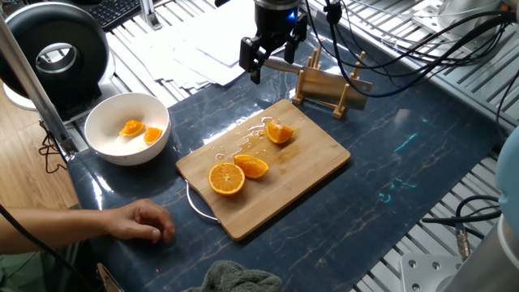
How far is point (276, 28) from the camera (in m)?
0.633
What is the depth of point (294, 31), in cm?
73.2
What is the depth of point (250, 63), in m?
0.668
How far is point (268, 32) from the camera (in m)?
0.652
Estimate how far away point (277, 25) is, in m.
0.628
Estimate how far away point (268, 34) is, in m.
0.654
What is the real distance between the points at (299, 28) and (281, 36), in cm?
5.4
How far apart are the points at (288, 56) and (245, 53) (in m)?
0.129
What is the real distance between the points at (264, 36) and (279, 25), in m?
0.036
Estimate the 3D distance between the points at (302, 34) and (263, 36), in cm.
10.7
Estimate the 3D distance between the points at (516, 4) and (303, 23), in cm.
39.0
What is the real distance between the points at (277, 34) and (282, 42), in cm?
2.8
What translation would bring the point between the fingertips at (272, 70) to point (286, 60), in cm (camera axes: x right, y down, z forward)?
2.9, -2.5, 1.9
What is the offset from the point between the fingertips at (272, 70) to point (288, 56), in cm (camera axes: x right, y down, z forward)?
3.1, -3.1, 0.8
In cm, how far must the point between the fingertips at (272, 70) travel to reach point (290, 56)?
4.7
